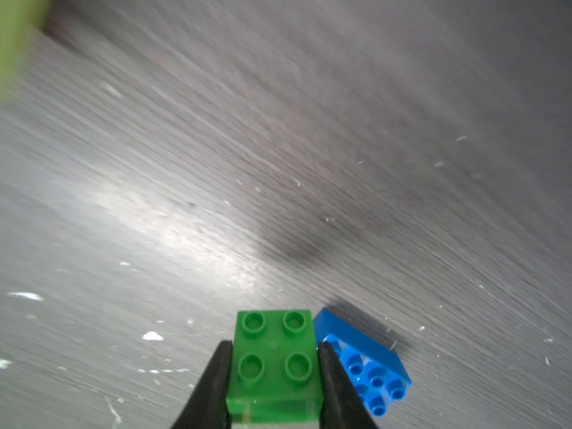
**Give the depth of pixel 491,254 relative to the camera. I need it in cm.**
The photo places pixel 491,254 at a depth of 14 centimetres.

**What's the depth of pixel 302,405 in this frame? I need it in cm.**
The photo places pixel 302,405 at a depth of 8 centimetres.

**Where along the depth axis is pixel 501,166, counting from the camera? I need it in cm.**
The distance between the lens and pixel 501,166 is 12 centimetres.

